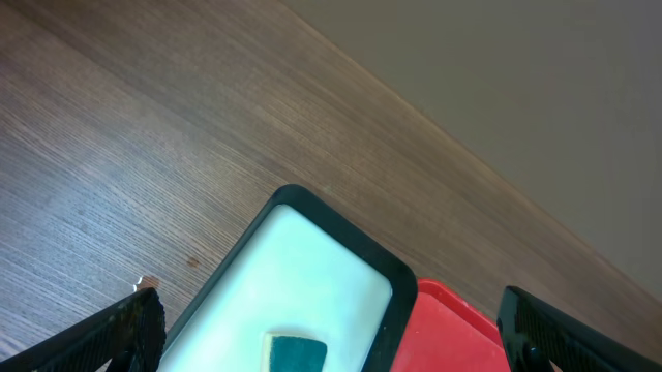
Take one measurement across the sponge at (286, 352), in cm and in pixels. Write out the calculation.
Actual size: about 5.4 cm
Endpoints: (265, 352), (326, 352)
Size in pixels = 326 - 265 = 61 px
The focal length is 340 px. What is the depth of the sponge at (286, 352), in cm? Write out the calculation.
Depth = focal length * actual size / size in pixels = 340 * 5.4 / 61 = 30.1 cm
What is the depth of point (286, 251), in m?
0.35
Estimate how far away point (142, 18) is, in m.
0.40
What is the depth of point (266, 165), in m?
0.39
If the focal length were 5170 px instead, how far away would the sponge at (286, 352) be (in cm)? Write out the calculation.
Depth = focal length * actual size / size in pixels = 5170 * 5.4 / 61 = 457.7 cm
